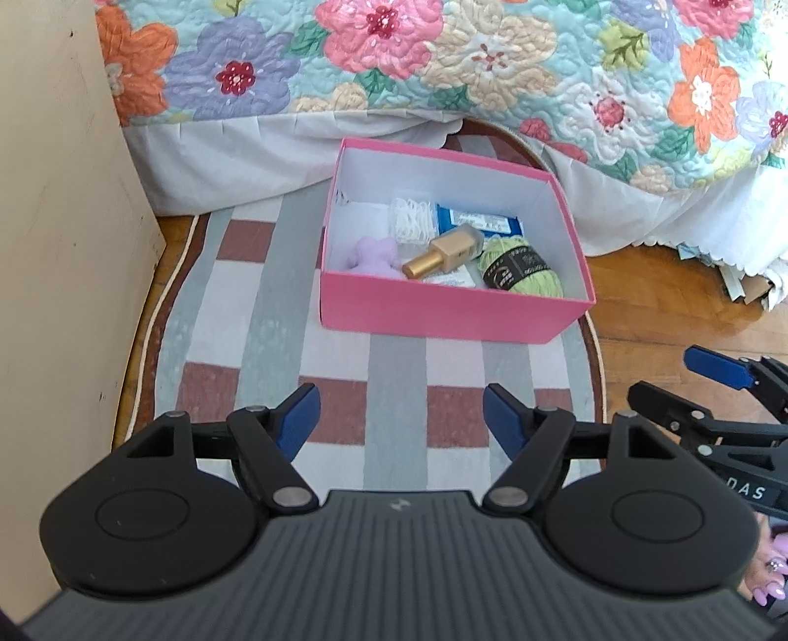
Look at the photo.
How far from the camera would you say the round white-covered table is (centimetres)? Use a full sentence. I can't spot any round white-covered table.
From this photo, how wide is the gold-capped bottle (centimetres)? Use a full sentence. A gripper closing on the gold-capped bottle needs an opening of about 4.4 cm.
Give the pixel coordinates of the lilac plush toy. column 375, row 254
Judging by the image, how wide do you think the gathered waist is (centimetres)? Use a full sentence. I can't find the gathered waist in this picture.
